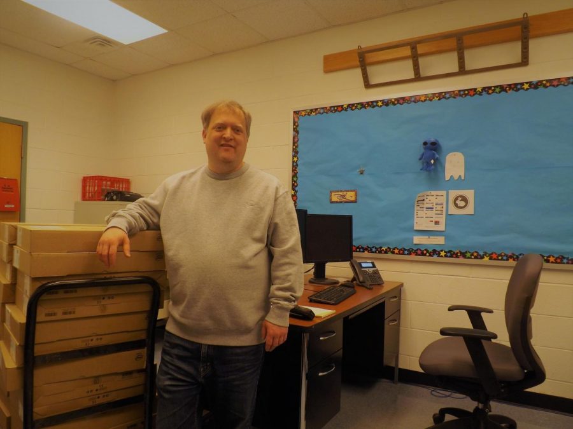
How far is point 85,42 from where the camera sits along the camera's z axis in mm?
3641

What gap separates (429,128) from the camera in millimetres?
2826

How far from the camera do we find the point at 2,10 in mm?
3115

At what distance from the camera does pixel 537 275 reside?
1.70 m

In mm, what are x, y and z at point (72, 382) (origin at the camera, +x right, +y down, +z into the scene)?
(-718, 567, 1365)

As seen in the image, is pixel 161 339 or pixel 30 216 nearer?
pixel 161 339

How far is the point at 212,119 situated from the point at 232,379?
0.89m

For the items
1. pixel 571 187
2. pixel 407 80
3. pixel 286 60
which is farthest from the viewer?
pixel 286 60

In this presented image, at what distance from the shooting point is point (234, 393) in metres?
1.35

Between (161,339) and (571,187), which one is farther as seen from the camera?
(571,187)

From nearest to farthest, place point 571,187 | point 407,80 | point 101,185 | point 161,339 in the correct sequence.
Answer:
point 161,339 < point 571,187 < point 407,80 < point 101,185

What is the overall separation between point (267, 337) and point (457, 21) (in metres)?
2.54

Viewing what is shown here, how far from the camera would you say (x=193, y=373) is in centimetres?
136

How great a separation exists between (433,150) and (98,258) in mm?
2240

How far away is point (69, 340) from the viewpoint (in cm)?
136

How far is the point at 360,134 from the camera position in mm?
3066

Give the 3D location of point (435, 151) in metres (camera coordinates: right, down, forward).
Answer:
(1.02, -0.43, 2.79)

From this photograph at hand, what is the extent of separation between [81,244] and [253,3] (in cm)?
230

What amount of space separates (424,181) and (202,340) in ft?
6.74

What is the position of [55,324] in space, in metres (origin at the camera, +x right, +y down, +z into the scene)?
(-0.76, 0.36, 1.33)

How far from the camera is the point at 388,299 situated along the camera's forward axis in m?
2.66

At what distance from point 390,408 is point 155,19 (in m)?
3.25
